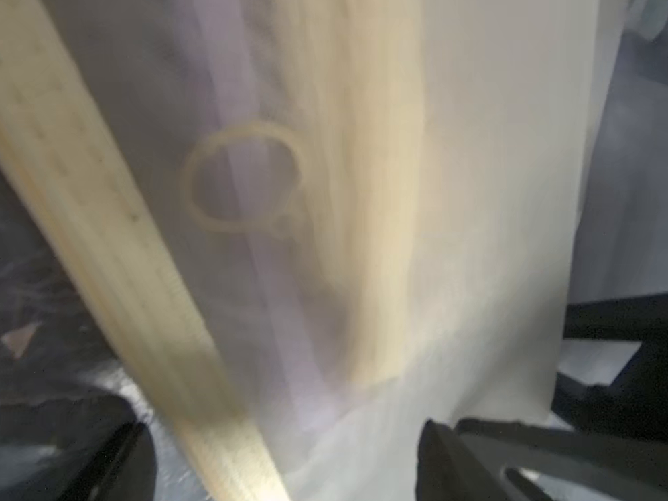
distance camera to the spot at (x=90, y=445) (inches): 3
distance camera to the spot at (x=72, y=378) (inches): 3
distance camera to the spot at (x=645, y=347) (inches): 7
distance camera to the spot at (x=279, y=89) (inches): 3
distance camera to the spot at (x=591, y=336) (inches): 7
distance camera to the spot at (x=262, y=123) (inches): 3
